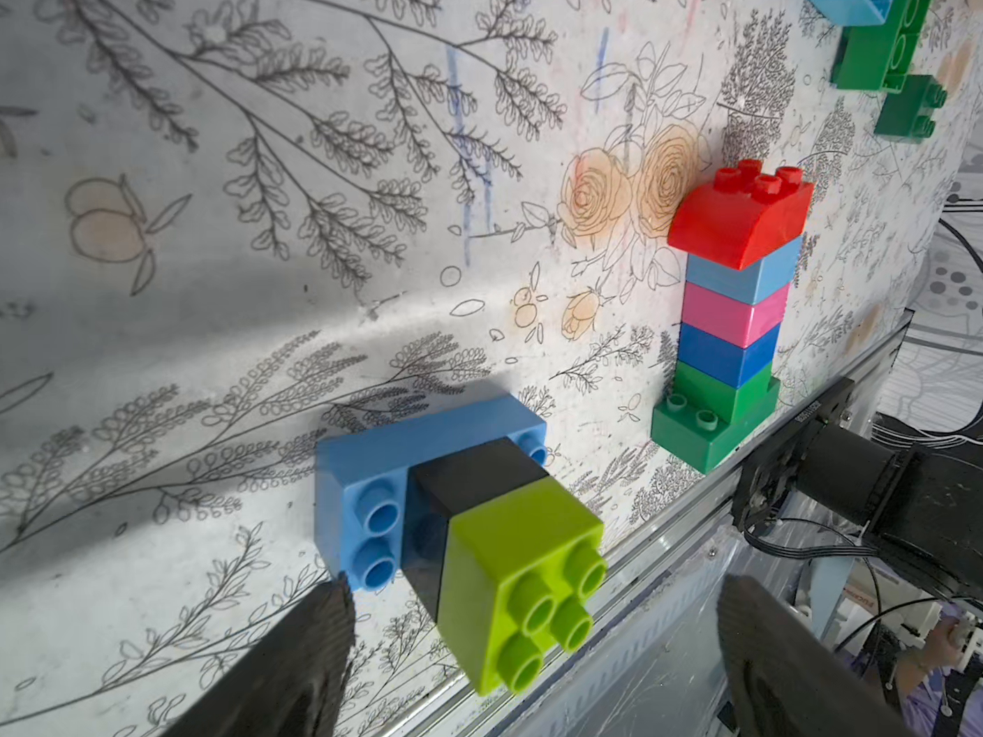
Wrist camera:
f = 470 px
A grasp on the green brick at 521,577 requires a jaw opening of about 0.043 m.
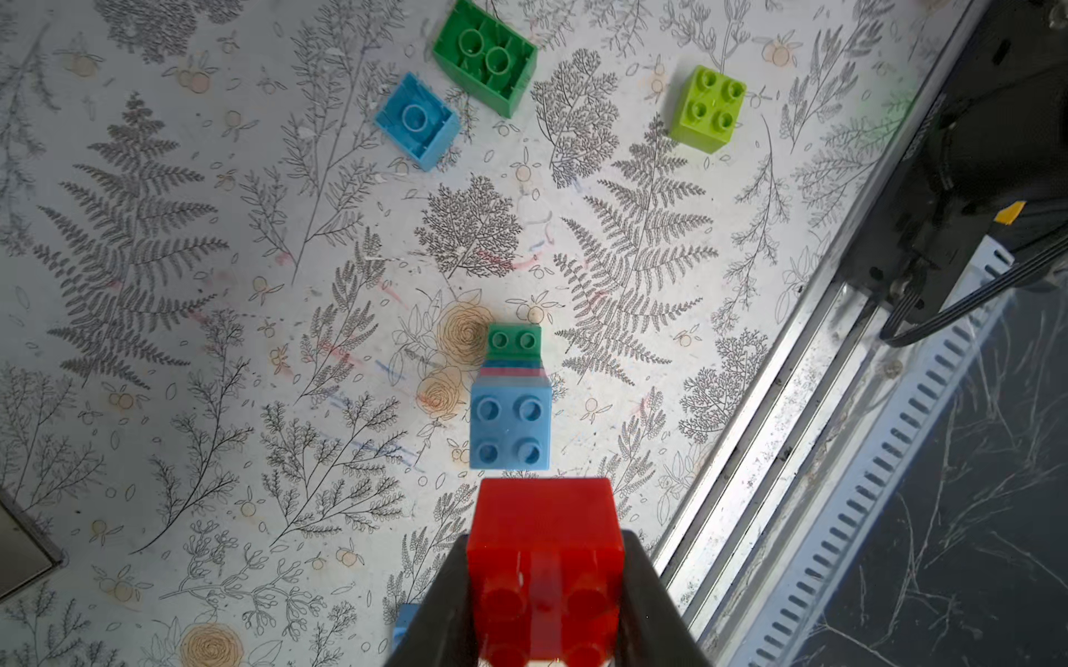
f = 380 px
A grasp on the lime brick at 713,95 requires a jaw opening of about 0.034 m.
